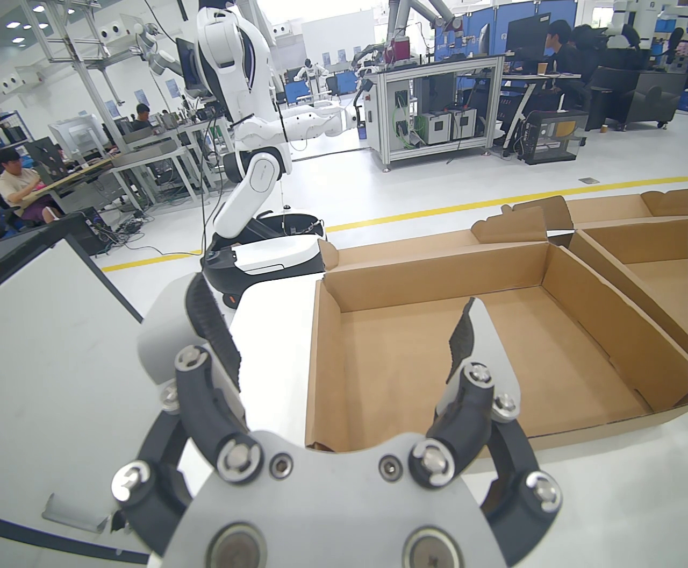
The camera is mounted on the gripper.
Question: In terms of distance to the camera, which is greater: the surface at x=164, y=88 or the surface at x=420, y=163?
Answer: The surface at x=164, y=88

Question: If I'm looking through this camera, how far away is the surface at x=435, y=222? No need to be exact.
Answer: Roughly 6 feet

Question: Which object, the surface at x=375, y=22 or the surface at x=182, y=211, has more distance to the camera?
Answer: The surface at x=375, y=22

Question: What's the straight distance from the surface at x=375, y=22 over to the surface at x=420, y=163? No need to be exact.
Answer: Roughly 10 feet

Question: Which object, the surface at x=578, y=387 or the surface at x=309, y=90, has more distance to the camera?
Answer: The surface at x=309, y=90

